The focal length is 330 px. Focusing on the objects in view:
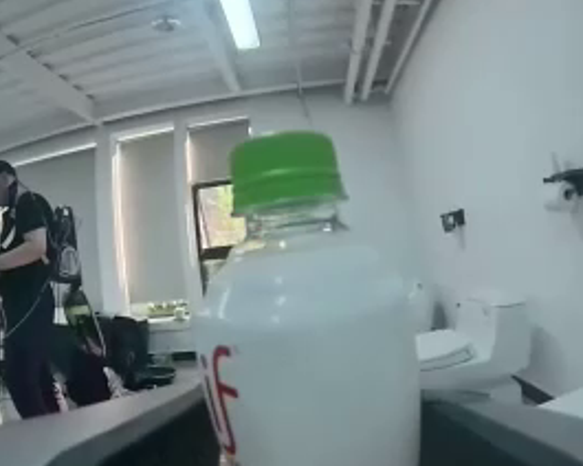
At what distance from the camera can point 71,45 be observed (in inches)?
89.28

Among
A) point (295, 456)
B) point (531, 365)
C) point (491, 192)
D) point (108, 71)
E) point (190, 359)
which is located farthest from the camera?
point (190, 359)

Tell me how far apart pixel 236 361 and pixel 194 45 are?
124.70 inches

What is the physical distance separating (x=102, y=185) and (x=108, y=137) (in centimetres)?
56.4

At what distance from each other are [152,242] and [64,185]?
136.1 centimetres

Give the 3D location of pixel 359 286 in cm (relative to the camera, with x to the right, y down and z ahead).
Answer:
(1.4, 1.1, 6.8)

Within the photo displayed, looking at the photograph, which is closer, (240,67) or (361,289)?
(361,289)

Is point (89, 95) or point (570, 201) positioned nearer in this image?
point (570, 201)

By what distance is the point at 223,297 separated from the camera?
7.1 cm

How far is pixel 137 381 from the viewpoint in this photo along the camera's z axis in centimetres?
230.1

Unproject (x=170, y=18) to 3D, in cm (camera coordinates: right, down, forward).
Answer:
(-78.6, -135.3, 184.6)

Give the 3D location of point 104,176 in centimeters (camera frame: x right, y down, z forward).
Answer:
(-209.5, -61.6, 346.6)

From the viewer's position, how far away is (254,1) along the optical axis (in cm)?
216.8

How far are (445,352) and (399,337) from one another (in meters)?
1.415

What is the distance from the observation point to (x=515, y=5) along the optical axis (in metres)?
1.096

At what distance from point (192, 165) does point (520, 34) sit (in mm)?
3212

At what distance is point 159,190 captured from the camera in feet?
11.582

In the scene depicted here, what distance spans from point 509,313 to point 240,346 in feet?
4.935

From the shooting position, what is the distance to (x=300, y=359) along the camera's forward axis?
2.42 inches

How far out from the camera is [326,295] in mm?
65

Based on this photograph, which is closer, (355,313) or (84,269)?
(355,313)

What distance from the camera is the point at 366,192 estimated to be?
10.468 feet

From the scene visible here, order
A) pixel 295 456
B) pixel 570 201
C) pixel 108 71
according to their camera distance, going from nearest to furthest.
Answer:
pixel 295 456, pixel 570 201, pixel 108 71
